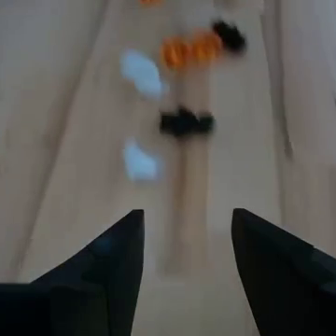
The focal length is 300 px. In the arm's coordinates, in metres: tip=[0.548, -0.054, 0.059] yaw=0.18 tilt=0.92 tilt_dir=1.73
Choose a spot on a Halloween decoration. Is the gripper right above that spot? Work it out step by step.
Halloween decoration: pixel (176, 53)
Spot straight below the gripper: (175, 262)
Gap right in the picture: about 0.004 m
Gap up in the picture: about 0.150 m
Picture right, in the arm's axes = (cos(yaw), sin(yaw)) = (cos(0.18), sin(0.18)) = (0.984, 0.179)
Picture up, in the arm's axes = (-sin(yaw), cos(yaw)) = (-0.179, 0.984)
Move = gap right * picture right + gap up * picture up = 0.004 * (0.984, 0.179) + 0.150 * (-0.179, 0.984) = (-0.023, 0.148) m
Target = tip + move = (0.548, -0.054) + (-0.023, 0.148) = (0.525, 0.094) m
Distance to move = sqrt((-0.023)^2 + 0.148^2) = 0.150 m
Lined up (within 0.02 m)? 0.150 >= 0.02, so no
